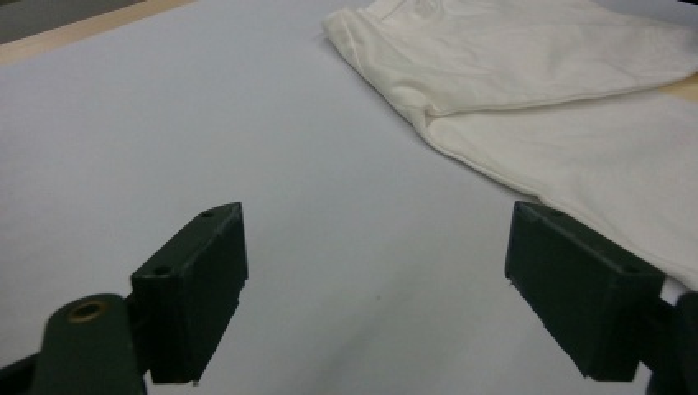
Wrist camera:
<question>Give me the range from the camera to the surface at [236, 191].</question>
<answer>From the viewpoint of this photo, the surface at [236, 191] is 21.0cm away.</answer>
<question>what depth is the surface at [172, 117] at</question>
<answer>From the look of it, the surface at [172, 117] is 25.3cm from the camera.</answer>
<question>If you measured from the camera, would the surface at [558, 204] or the surface at [476, 310] be closer?</question>
<answer>Of the surface at [558, 204] and the surface at [476, 310], nearest the camera position is the surface at [476, 310].</answer>
<question>How much further from the camera does the surface at [76, 53] appear to be than the surface at [221, 227]?</question>
<answer>The distance from the camera to the surface at [76, 53] minus the distance to the surface at [221, 227] comes out to 22.6cm.</answer>
<question>Quick one: depth of the surface at [288, 168]?</question>
<answer>From the viewpoint of this photo, the surface at [288, 168] is 22.1cm away.</answer>
<question>If I drew a straight line from the surface at [236, 191] to the surface at [558, 204], how long would it be?</question>
<answer>The 3D distance between the surface at [236, 191] and the surface at [558, 204] comes to 18.2cm.</answer>
<question>How far is the surface at [172, 117] from the surface at [76, 53]?</question>
<answer>The 3D distance between the surface at [172, 117] and the surface at [76, 53] comes to 14.5cm.</answer>
